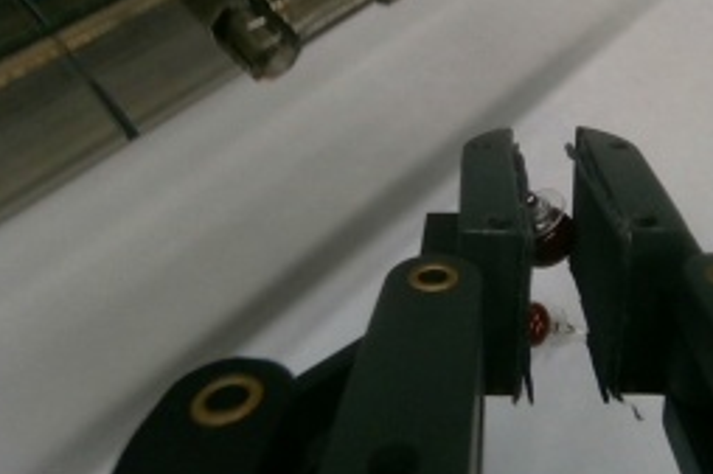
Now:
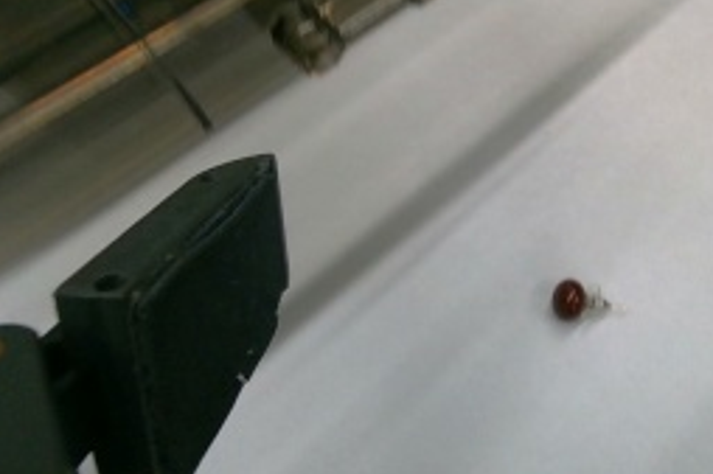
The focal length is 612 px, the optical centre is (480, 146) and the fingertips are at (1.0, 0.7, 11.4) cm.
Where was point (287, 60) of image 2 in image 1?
[229, 59]
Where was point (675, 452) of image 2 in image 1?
out of view
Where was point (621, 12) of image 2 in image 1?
[587, 18]
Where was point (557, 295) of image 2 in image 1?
[519, 320]
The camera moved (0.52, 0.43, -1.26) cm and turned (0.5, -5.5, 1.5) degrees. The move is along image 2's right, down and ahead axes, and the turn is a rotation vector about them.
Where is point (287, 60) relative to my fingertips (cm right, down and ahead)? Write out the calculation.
Match in image 1: (229, 59)
Lens distortion: small
Without the rotation = (229, 59) rotated by (-0.5, 5.5, -1.5) degrees = (293, 73)
Disparity in y = 73 - 60 = 13 px
Pixels from centre = 73 - 146 = -73 px
Depth = (focal length · move down - pixels from centre · move ahead) / disparity = (612 · 0.43 - (-73) · (-1.26)) / 13 = (263.16 - 91.98) / 13 = 171.18 / 13 = 13.2 cm
Right of the camera = (x - centre x) · depth / focal length = (287 - 480) · 13.2 / 612 = -4.2 cm
Down from the camera = (y - centre y) · depth / focal length = (60 - 146) · 13.2 / 612 = -1.9 cm
From the fingertips = (right, down, depth) - fingertips = (-4.2, -1.9, 13.2) - (1.0, 0.7, 11.4) = (-5.2, -2.6, 1.8) cm
Would the fingertips close on that exact spot? no
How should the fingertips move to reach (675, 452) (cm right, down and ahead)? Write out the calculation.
Match in image 1: out of view, so can't triangulate
Depth by eye ≈ 15.5 cm
Right of the camera = (x - centre x) · depth / focal length = (675 - 480) · 15.5 / 612 = 4.9 cm
Down from the camera = (y - centre y) · depth / focal length = (452 - 146) · 15.5 / 612 = 7.8 cm
From the fingertips = (right, down, depth) - fingertips = (4.9, 7.8, 15.5) - (1.0, 0.7, 11.4) = (3.9, 7.1, 4.1) cm
Would the fingertips close on that exact spot? no
